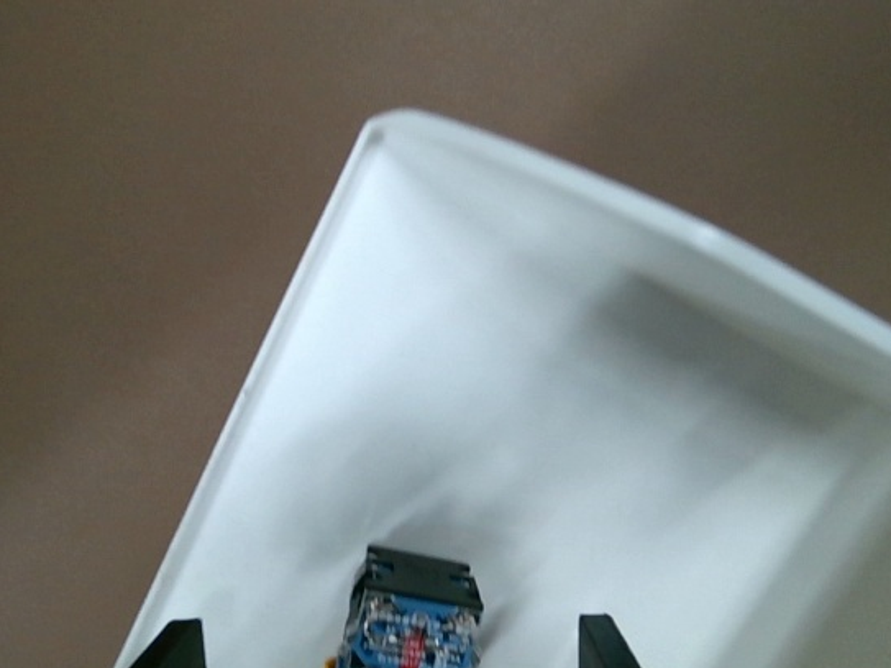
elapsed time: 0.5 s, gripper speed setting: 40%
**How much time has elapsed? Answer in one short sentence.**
The elapsed time is 0.5 s.

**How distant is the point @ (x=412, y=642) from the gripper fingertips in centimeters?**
1.1 centimetres

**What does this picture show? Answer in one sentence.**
A robot gripper's two black fingertips are seen over a white tray on a brown surface, with a small blue electronic board with a black part inside the tray.

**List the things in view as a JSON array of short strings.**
["white tray", "blue circuit board with a black part", "black gripper fingers", "brown surface"]

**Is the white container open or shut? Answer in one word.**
Open

